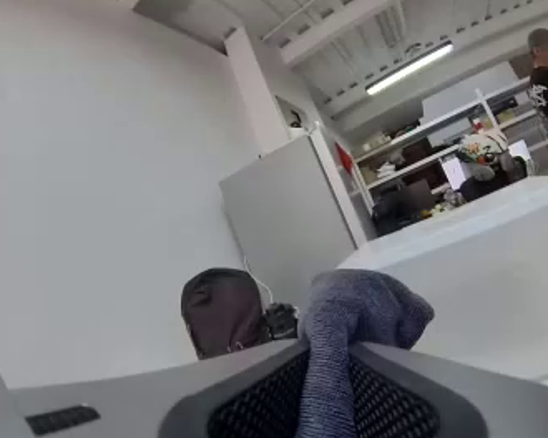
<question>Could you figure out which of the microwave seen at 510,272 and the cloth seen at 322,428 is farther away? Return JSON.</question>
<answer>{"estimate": "microwave"}</answer>
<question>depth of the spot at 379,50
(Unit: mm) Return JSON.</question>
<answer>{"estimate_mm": 2552}</answer>
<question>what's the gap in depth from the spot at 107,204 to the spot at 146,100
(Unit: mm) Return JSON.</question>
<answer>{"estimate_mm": 282}</answer>
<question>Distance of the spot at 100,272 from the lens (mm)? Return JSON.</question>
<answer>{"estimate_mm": 777}</answer>
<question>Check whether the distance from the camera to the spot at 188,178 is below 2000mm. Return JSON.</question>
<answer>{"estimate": true}</answer>
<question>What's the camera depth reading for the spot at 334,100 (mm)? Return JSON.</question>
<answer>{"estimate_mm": 3422}</answer>
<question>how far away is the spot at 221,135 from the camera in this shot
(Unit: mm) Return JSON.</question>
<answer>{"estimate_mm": 1496}</answer>
